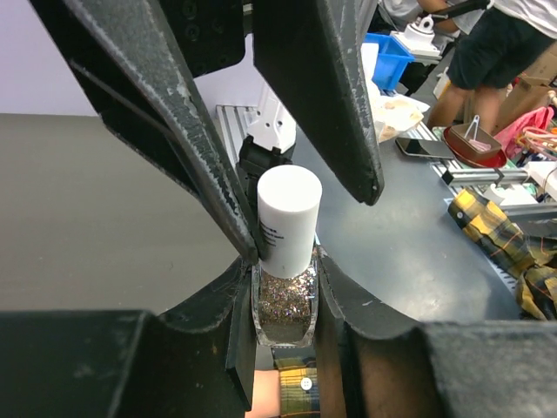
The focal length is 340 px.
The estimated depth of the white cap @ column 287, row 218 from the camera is 7.8 centimeters.
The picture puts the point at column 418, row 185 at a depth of 78.8 centimeters.
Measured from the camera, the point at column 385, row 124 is 82.6 centimeters away.
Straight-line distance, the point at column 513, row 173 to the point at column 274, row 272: 97.8 centimeters.
